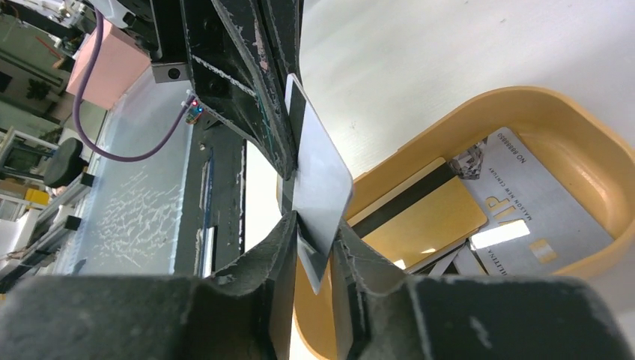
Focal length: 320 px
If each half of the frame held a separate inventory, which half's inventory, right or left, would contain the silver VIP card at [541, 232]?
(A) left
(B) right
B

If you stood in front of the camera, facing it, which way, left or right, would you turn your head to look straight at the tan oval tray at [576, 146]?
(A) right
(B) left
B

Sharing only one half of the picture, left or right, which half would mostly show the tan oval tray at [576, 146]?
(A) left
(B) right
B

